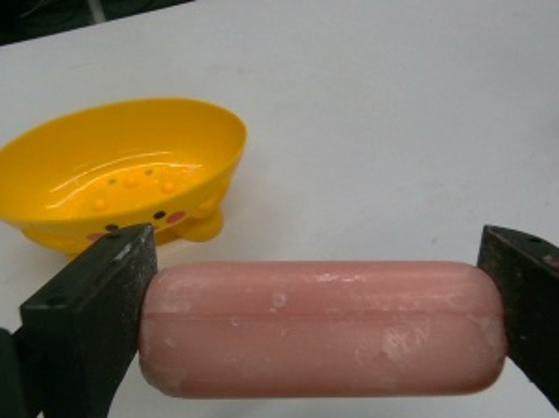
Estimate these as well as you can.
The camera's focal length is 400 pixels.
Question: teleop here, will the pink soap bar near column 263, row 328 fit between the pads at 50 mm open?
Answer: Yes

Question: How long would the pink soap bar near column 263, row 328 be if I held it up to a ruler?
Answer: 7.2 cm

